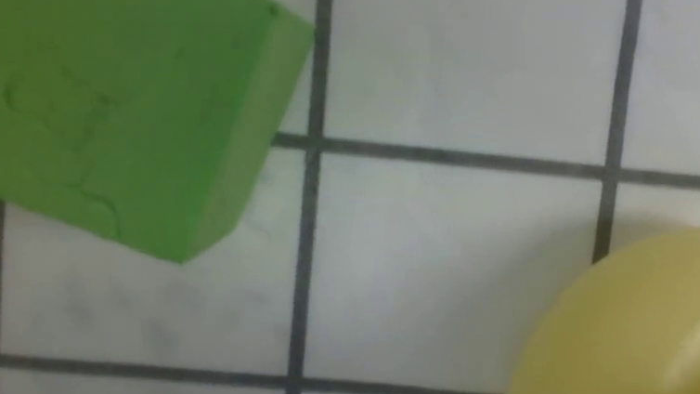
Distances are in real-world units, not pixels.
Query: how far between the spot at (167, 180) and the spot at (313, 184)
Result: about 4.0 cm
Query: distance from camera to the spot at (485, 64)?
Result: about 14.6 cm
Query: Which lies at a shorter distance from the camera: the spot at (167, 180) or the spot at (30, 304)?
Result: the spot at (167, 180)
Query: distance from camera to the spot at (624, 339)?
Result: about 10.7 cm
